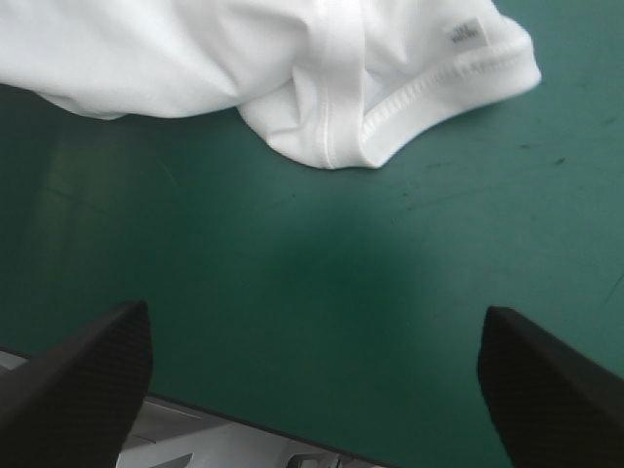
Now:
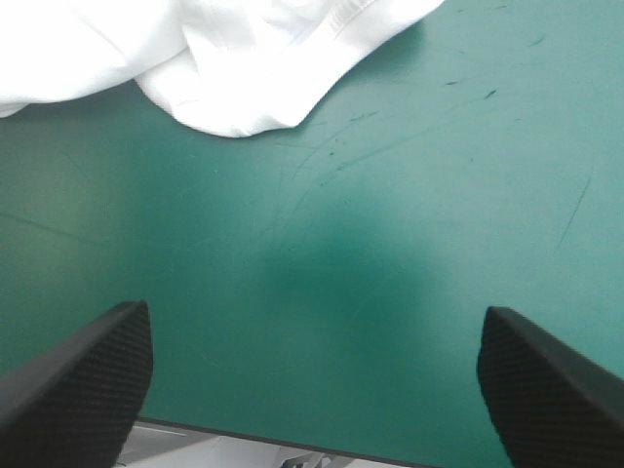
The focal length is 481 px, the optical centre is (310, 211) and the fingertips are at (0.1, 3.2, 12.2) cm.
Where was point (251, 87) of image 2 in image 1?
[344, 127]
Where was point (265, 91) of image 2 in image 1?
[356, 132]
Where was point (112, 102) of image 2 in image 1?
[211, 124]
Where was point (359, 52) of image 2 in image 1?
[449, 110]
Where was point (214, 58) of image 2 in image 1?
[315, 97]
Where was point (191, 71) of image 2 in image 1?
[291, 106]
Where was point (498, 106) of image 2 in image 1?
[564, 174]
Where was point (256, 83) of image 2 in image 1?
[349, 124]
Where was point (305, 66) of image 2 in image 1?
[396, 115]
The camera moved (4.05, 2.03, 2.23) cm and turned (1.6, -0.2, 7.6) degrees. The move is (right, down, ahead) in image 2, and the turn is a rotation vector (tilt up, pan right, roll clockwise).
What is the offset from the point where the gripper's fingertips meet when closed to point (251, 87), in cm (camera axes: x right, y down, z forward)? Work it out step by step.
Match in image 1: (344, 127)
Lens distortion: small
Without the rotation = (344, 127) rotated by (-1.6, 0.2, -7.6) degrees = (335, 137)
Disparity in x = 335 - 251 = 84 px
Pixels from centre = 335 - 310 = 25 px
Depth = (focal length × move right - pixels from centre × move ahead) / disparity = (481 × 4.05 - 25 × 2.23) / 84 = (1948.05 - 55.75) / 84 = 1892.3 / 84 = 22.5 cm
Right of the camera = (x - centre x) × depth / focal length = (251 - 310) × 22.5 / 481 = -2.8 cm
Down from the camera = (y - centre y) × depth / focal length = (87 - 211) × 22.5 / 481 = -5.8 cm
Offset = (right, down, depth) - fingertips = (-2.8, -5.8, 22.5) - (0.1, 3.2, 12.2) = (-2.9, -9.0, 10.3) cm
Between the fingers? no
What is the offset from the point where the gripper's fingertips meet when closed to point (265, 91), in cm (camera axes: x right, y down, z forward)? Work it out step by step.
Match in image 1: (356, 132)
Lens distortion: small
Without the rotation = (356, 132) rotated by (-1.6, 0.2, -7.6) degrees = (348, 140)
Disparity in x = 348 - 265 = 83 px
Pixels from centre = 348 - 310 = 38 px
Depth = (focal length × move right - pixels from centre × move ahead) / disparity = (481 × 4.05 - 38 × 2.23) / 83 = (1948.05 - 84.74) / 83 = 1863.31 / 83 = 22.4 cm
Right of the camera = (x - centre x) × depth / focal length = (265 - 310) × 22.4 / 481 = -2.1 cm
Down from the camera = (y - centre y) × depth / focal length = (91 - 211) × 22.4 / 481 = -5.6 cm
Offset = (right, down, depth) - fingertips = (-2.1, -5.6, 22.4) - (0.1, 3.2, 12.2) = (-2.2, -8.8, 10.2) cm
Between the fingers? no
